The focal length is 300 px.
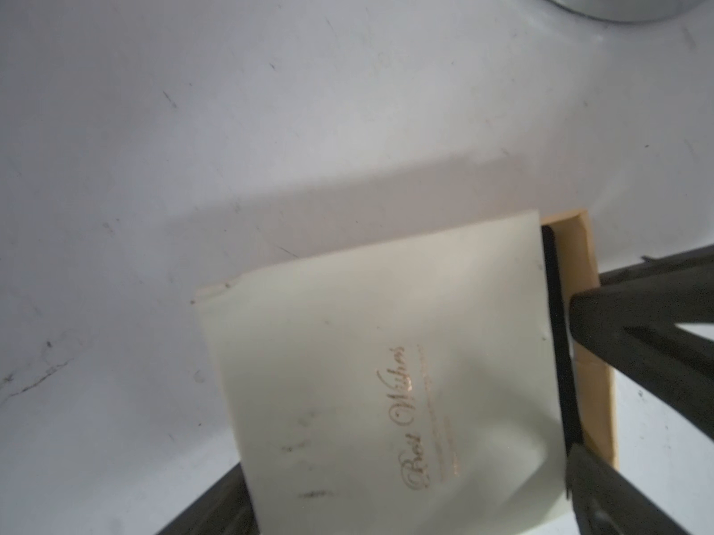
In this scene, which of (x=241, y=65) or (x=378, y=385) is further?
(x=241, y=65)

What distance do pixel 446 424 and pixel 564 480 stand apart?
0.124 feet

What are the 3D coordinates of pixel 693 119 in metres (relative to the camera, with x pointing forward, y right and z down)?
(0.118, 0.148, -0.062)

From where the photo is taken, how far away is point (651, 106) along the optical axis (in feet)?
0.384

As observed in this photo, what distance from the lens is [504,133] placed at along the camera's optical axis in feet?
0.386

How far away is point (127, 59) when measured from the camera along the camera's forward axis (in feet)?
0.379

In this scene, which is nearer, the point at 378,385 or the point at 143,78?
the point at 378,385

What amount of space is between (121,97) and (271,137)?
0.052 m

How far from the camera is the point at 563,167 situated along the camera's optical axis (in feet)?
0.389

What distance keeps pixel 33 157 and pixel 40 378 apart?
7.4cm

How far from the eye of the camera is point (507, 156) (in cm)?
11.8

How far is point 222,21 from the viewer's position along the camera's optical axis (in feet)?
0.376

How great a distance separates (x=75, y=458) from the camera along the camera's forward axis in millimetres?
123

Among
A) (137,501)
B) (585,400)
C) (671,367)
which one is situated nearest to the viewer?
(671,367)

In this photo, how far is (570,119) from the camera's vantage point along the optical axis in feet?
0.385

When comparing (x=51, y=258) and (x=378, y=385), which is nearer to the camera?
(x=378, y=385)

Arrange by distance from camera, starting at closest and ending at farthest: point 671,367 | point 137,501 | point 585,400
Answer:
point 671,367, point 585,400, point 137,501

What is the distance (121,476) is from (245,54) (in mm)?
156

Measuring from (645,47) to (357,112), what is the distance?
0.125m

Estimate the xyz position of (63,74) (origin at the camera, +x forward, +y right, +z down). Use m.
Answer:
(0.116, -0.100, -0.062)

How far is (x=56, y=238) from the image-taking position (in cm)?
11.9

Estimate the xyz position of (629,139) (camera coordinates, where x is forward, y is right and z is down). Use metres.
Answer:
(0.118, 0.117, -0.052)

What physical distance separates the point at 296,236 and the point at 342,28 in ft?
0.246
